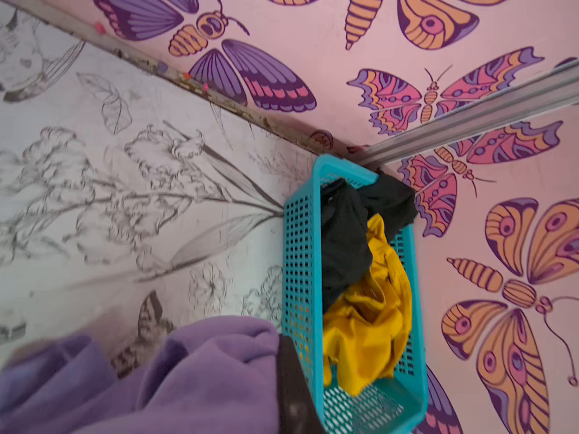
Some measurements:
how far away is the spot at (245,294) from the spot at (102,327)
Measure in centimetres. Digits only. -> 16.5
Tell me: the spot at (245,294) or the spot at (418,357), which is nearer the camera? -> spot at (245,294)
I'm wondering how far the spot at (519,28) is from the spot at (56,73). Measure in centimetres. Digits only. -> 51.2
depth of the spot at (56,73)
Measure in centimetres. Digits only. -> 23.0
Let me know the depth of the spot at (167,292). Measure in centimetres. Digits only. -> 27.4
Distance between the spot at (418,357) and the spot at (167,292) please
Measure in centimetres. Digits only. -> 40.9
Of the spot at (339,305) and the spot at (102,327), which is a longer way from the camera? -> spot at (339,305)
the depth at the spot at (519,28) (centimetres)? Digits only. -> 29.7
